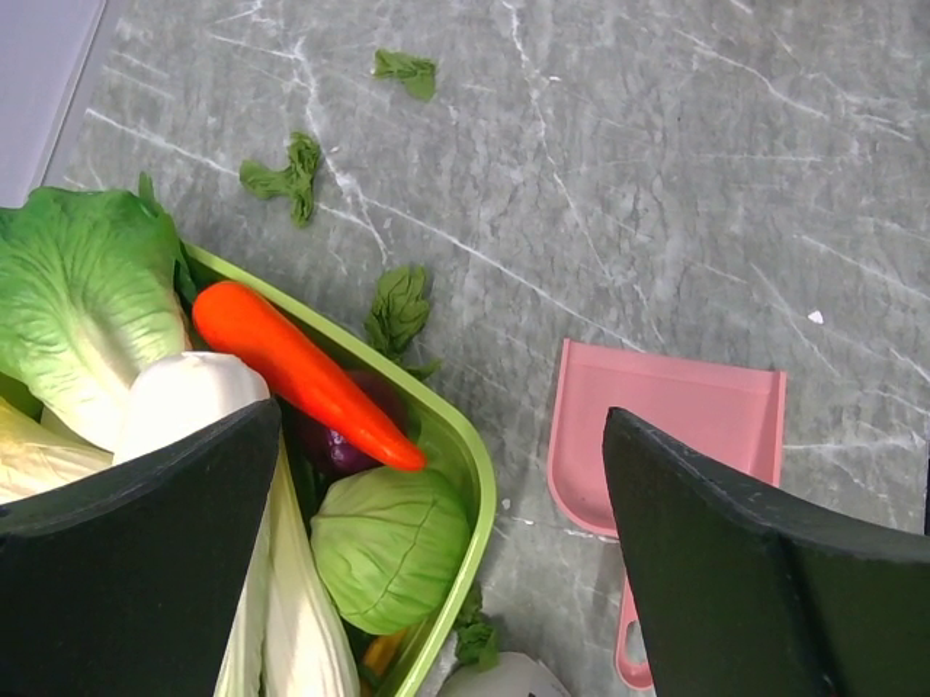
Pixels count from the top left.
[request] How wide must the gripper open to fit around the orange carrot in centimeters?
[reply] 3.3cm
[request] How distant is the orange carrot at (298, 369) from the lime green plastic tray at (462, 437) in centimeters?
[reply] 10.1cm
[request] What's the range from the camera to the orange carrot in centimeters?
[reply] 32.3cm
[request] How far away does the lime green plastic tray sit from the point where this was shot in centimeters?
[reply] 32.5cm
